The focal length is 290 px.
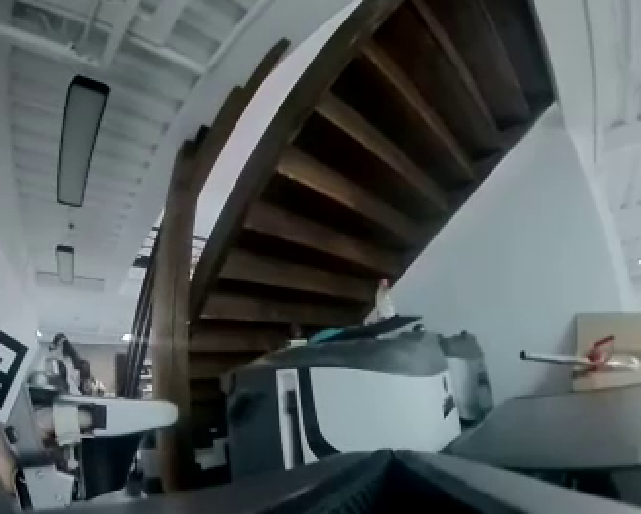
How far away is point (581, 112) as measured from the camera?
53.64 inches

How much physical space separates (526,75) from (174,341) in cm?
246.9

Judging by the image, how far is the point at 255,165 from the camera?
1.257m

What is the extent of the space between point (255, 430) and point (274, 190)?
101.6cm

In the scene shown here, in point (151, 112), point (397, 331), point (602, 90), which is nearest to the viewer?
point (397, 331)

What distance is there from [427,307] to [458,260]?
383mm

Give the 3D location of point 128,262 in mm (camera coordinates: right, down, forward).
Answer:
(-2447, 8, 3620)

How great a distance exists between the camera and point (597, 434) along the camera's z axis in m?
0.245

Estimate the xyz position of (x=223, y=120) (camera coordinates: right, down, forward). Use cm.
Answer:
(-51.2, -70.2, 151.4)

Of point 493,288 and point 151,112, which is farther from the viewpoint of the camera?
point 151,112

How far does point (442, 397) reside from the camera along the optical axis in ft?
2.207

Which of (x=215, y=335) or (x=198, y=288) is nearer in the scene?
(x=198, y=288)

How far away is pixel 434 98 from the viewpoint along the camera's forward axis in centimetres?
136.8

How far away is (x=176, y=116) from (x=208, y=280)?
121.9 centimetres

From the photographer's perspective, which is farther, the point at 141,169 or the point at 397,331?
the point at 141,169

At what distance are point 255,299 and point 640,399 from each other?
1752 millimetres

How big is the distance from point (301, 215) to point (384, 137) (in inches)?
22.28

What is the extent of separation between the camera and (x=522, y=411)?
1.633 ft

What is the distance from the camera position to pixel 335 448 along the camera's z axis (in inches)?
23.59

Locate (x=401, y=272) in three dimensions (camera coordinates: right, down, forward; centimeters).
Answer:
(57.3, 10.5, 204.5)

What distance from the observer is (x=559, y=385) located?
1.175 meters

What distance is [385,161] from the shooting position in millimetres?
1402

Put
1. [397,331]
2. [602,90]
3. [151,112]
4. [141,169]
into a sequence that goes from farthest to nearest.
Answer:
1. [141,169]
2. [151,112]
3. [602,90]
4. [397,331]
